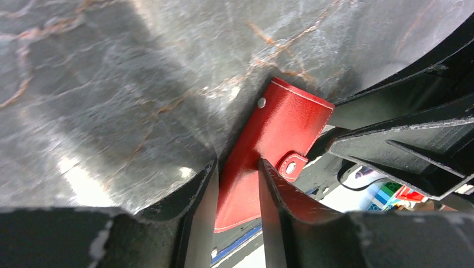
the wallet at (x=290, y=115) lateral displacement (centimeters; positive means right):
3.1
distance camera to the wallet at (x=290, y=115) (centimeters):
14.4
